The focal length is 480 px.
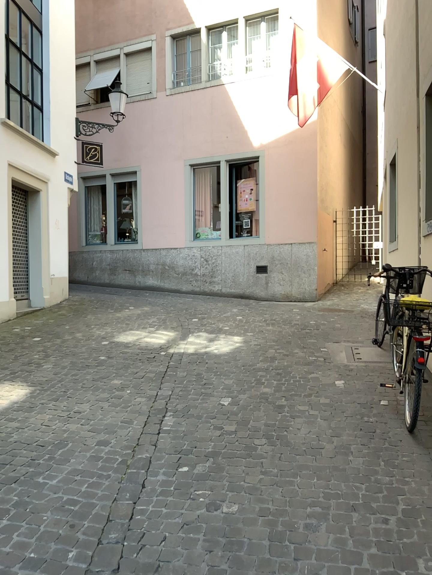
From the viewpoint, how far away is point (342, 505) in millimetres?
2469

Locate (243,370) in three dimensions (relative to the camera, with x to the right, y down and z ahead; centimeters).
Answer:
(27, 87, 496)

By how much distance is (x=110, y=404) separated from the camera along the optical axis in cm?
406

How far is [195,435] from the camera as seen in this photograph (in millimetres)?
3434

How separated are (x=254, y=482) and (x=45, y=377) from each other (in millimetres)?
2749

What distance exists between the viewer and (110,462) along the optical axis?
3.04m

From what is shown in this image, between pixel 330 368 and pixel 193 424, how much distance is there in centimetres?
184

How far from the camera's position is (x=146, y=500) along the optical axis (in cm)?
260

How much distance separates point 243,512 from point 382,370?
278 cm

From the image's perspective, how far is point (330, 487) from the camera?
2648 millimetres

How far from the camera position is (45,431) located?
3.48 m

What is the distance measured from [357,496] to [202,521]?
0.83 metres

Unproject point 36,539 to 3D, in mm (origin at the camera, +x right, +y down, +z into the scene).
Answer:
(-858, 1204, 2287)

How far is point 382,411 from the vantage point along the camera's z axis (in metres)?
3.75

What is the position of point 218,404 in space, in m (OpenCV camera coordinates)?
(0.01, 1.00, 4.05)

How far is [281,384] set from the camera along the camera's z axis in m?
4.49
